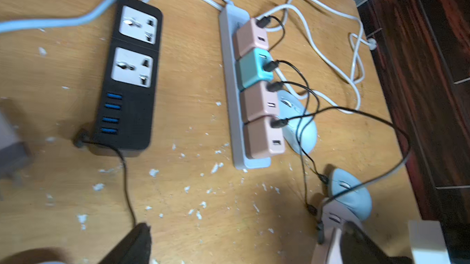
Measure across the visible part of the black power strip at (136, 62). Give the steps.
Real size ≈ 15.5 cm
Opposite edges: (110, 146), (154, 7)
Size in the image = √((154 − 110)² + (146 − 7)²) = 146 px
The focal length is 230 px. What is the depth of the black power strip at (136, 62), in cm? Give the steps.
Distance from the camera = focal length × real size / size in the image = 230 × 15.5 / 146 = 24.4 cm
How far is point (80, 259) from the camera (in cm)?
19.1
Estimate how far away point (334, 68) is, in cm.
52.6
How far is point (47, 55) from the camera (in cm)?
22.0
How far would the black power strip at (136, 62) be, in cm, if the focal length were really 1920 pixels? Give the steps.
Distance from the camera = focal length × real size / size in the image = 1920 × 15.5 / 146 = 203.8 cm
